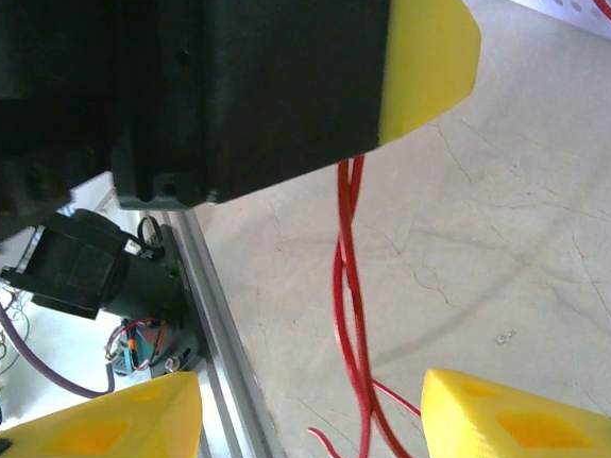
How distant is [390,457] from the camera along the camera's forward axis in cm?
23.8

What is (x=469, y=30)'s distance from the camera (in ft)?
0.298

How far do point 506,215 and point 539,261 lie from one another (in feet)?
0.118

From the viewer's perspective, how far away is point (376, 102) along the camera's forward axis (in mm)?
80

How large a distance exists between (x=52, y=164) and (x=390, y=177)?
0.907 ft

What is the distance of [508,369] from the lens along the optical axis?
0.220m

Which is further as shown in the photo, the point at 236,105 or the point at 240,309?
the point at 240,309

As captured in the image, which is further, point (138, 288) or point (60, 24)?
point (138, 288)

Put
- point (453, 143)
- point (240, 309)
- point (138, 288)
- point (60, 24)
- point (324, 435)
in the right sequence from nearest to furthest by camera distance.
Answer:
point (60, 24) < point (324, 435) < point (453, 143) < point (240, 309) < point (138, 288)

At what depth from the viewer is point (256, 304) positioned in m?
0.360

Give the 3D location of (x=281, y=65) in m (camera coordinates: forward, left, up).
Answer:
(0.075, 0.004, 0.029)

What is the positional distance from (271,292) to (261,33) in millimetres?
296

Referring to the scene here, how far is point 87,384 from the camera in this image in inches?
19.00

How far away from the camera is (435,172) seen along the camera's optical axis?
30.1 cm

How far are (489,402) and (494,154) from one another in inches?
9.36

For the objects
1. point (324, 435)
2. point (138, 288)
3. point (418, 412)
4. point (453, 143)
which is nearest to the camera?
point (418, 412)

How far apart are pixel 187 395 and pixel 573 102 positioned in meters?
0.281

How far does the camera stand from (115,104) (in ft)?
0.265

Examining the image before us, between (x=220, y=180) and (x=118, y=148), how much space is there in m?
0.022

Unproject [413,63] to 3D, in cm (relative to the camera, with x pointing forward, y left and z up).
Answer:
(8.0, -2.1, 3.2)

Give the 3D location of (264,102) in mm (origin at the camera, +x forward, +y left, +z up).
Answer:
(77, 8, 23)

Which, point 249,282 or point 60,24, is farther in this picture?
point 249,282

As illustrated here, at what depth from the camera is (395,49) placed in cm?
7.7
